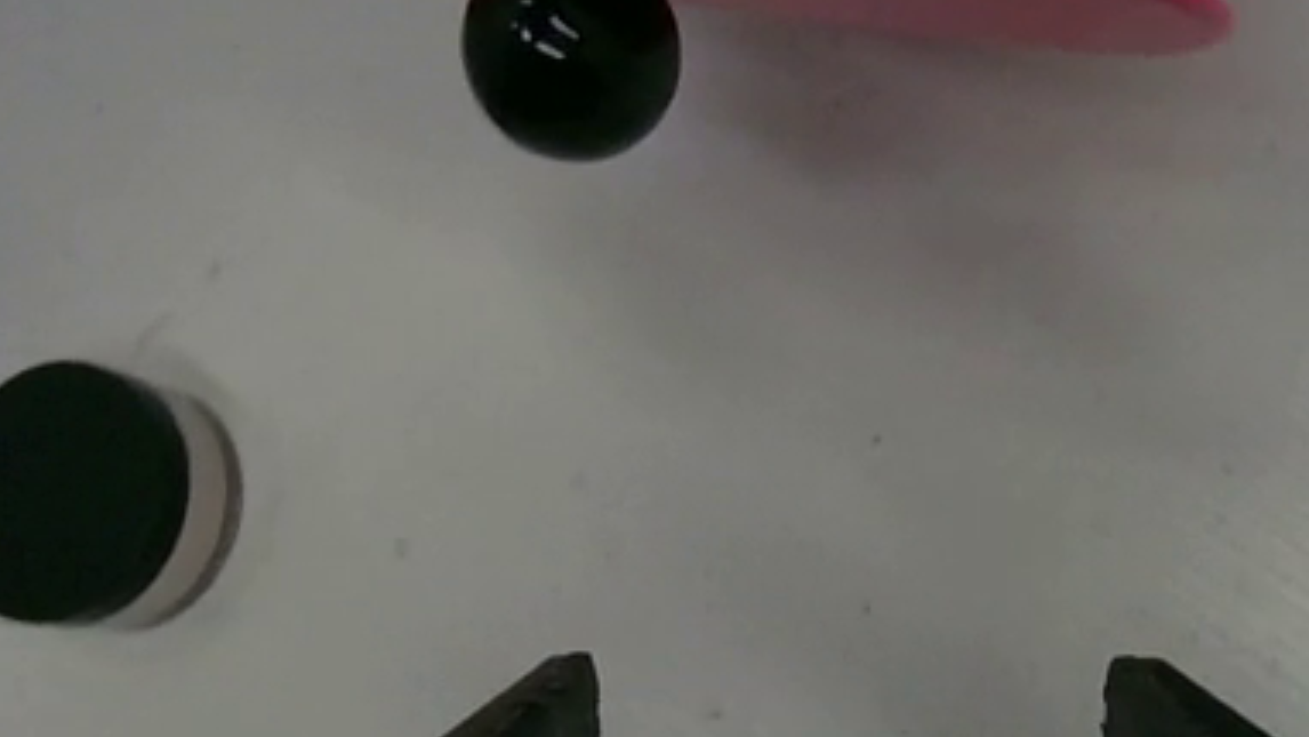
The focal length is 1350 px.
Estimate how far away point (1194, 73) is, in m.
0.286
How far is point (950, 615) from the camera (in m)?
0.280
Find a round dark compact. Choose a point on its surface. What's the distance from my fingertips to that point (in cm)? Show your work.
Where the fingertips would meet: pixel (841, 705), depth ≈ 14.9 cm
Round dark compact: pixel (94, 485), depth ≈ 30.5 cm
Forward = object depth − fingertip depth = 30.5 − 14.9 = 15.6 cm
Right of the fingertips ≈ -17.2 cm
Down from the fingertips ≈ -2.5 cm
Total distance = √(forward² + right² + down²) = √(15.6² + (-17.2)² + (-2.5)²) = 23.4 cm
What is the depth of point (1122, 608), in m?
0.272
